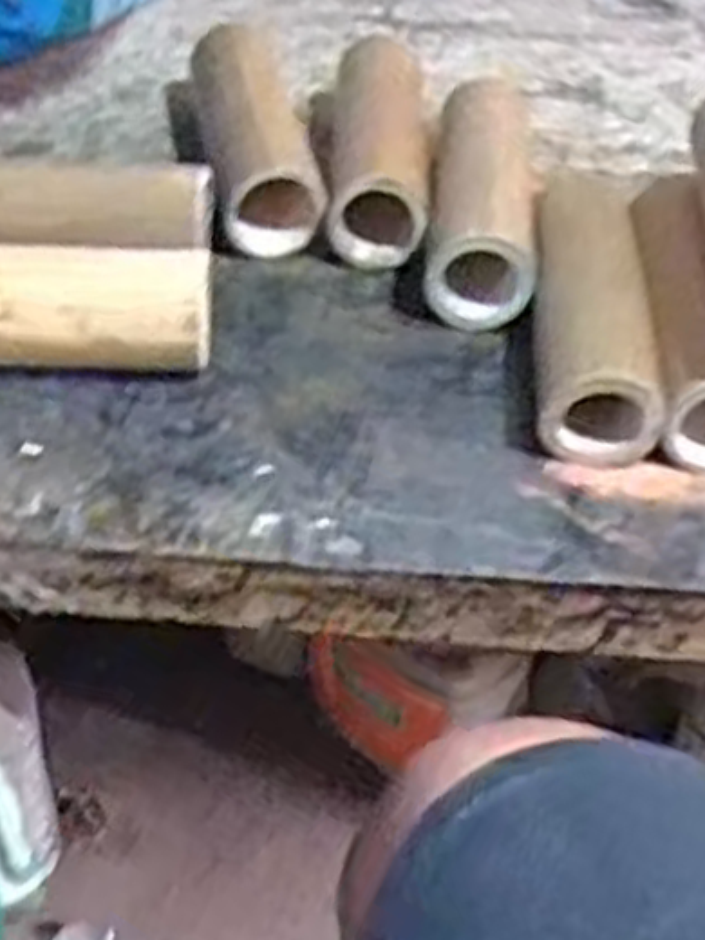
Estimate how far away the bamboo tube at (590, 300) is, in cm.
61.7
